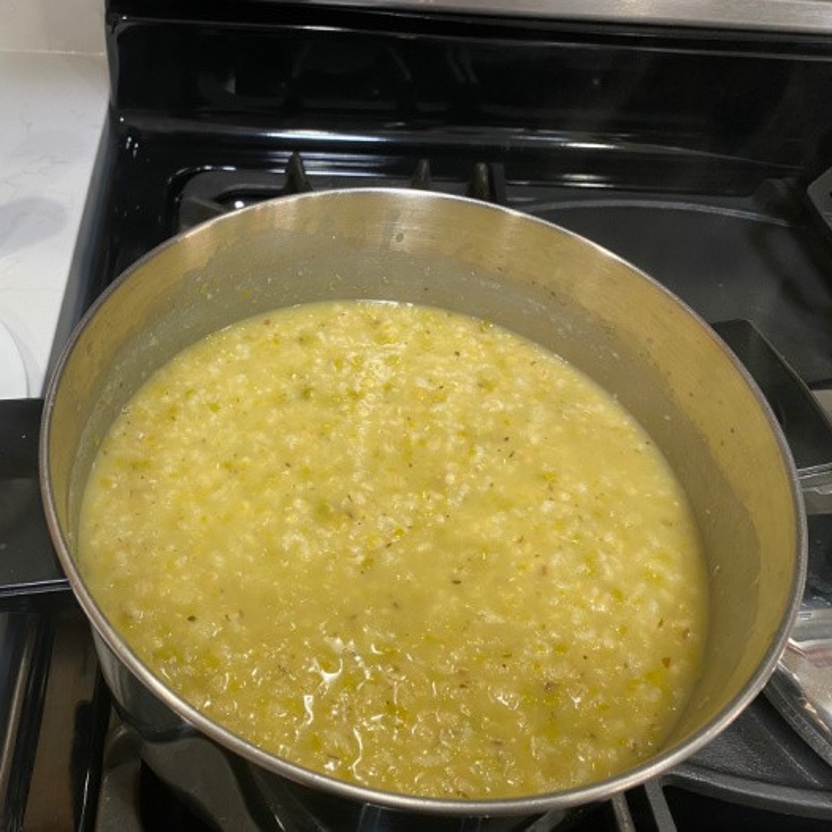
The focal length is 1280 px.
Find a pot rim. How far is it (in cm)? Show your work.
Position in the image: (389, 796)
Edge pixels: (40, 454), (769, 669)
Span in pixels = sqrt((769 - 40)**2 + (669 - 454)**2) = 760 px
Real span ~ 22.3 cm
Depth = focal length * real span / span in pixels = 1280 * 22.3 / 760 = 37.6 cm
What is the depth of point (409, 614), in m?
0.499
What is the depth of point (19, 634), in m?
0.494
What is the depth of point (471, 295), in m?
0.603
